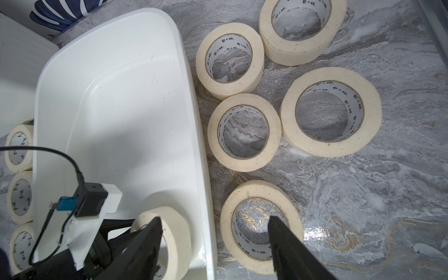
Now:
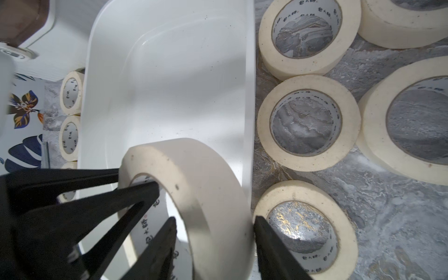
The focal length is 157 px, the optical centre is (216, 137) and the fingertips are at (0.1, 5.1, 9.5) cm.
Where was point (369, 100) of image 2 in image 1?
[282, 106]
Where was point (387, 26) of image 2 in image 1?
[281, 53]
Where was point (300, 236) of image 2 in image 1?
[264, 228]
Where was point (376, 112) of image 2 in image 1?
[288, 113]
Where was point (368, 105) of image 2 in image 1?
[282, 109]
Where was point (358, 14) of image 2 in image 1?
[261, 46]
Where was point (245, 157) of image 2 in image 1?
[198, 174]
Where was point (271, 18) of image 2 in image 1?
[202, 54]
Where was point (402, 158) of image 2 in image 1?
[312, 143]
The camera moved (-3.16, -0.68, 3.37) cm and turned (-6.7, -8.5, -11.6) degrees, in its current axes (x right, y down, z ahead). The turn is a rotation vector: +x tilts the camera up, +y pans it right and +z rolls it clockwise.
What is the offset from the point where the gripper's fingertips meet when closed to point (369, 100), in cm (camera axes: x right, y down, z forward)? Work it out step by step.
Same point in image 1: (282, 106)
Lens distortion: small
With the camera's turn undone = (282, 106) rotated by (6.7, 8.5, 11.6) degrees = (321, 101)
Parallax in x = 321 - 369 = -48 px
Pixels from centre = 321 - 216 = 105 px
Depth = (focal length * move right - pixels from centre * move ahead) / parallax = (157 * (-3.16) - 105 * 3.37) / (-48) = (-496.12 - 353.85) / (-48) = -849.97 / (-48) = 17.7 cm
Right of the camera ~ 17.3 cm
Down from the camera ~ -3.8 cm
Offset = (right, down, depth) - fingertips = (17.3, -3.8, 17.7) - (0.1, 5.1, 9.5) = (17.2, -8.9, 8.2) cm
Between the fingers? no
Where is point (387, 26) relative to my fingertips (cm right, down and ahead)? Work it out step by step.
Same point in image 1: (281, 53)
Lens distortion: small
With the camera's turn undone = (281, 53) rotated by (6.7, 8.5, 11.6) degrees = (337, 39)
Parallax in x = 337 - 387 = -50 px
Pixels from centre = 337 - 216 = 121 px
Depth = (focal length * move right - pixels from centre * move ahead) / parallax = (157 * (-3.16) - 121 * 3.37) / (-50) = (-496.12 - 407.77) / (-50) = -903.89 / (-50) = 18.1 cm
Right of the camera ~ 19.8 cm
Down from the camera ~ -11.8 cm
Offset = (right, down, depth) - fingertips = (19.8, -11.8, 18.1) - (0.1, 5.1, 9.5) = (19.7, -16.9, 8.6) cm
Between the fingers? no
